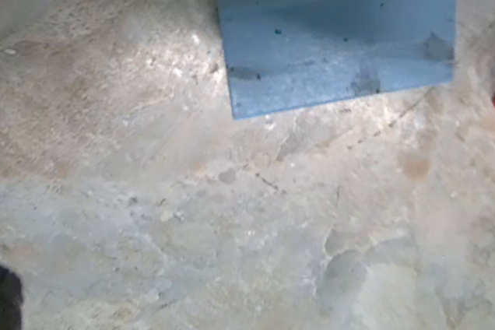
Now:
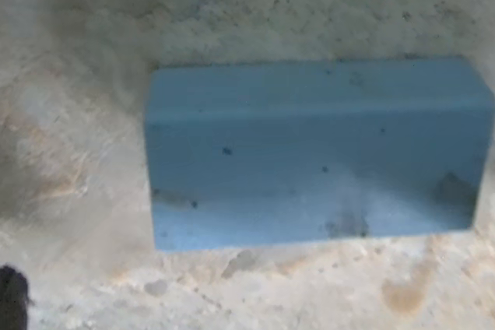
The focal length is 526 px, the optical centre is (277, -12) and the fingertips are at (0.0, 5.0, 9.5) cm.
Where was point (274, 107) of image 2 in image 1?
out of view
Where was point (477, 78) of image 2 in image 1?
out of view
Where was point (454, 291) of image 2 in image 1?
[452, 155]
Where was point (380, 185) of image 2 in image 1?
[385, 48]
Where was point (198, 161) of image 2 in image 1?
[258, 42]
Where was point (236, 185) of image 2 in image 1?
[286, 58]
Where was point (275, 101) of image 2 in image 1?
out of view
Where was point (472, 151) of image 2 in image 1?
[445, 13]
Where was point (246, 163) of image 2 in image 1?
[291, 39]
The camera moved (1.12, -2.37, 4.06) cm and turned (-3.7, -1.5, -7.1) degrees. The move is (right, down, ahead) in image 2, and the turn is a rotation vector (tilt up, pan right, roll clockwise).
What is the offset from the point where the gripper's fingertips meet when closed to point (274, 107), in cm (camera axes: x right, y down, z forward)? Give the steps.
Same point in image 1: out of view, so can't triangulate
Depth by eye ≈ 8.8 cm
Right of the camera ≈ 0.0 cm
Down from the camera ≈ 1.8 cm
Offset = (right, down, depth) - fingertips = (0.0, 1.8, 8.8) - (0.0, 5.0, 9.5) = (0.0, -3.2, -0.7) cm
Between the fingers? no
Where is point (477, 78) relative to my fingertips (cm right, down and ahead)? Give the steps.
Same point in image 1: out of view, so can't triangulate
Depth by eye ≈ 9.6 cm
Right of the camera = (x - centre x) × depth / focal length = (477 - 277) × 9.6 / 526 = 3.7 cm
Down from the camera = (y - centre y) × depth / focal length = (78 - (-12)) × 9.6 / 526 = 1.6 cm
Offset = (right, down, depth) - fingertips = (3.7, 1.6, 9.6) - (0.0, 5.0, 9.5) = (3.7, -3.4, 0.1) cm
Between the fingers? no
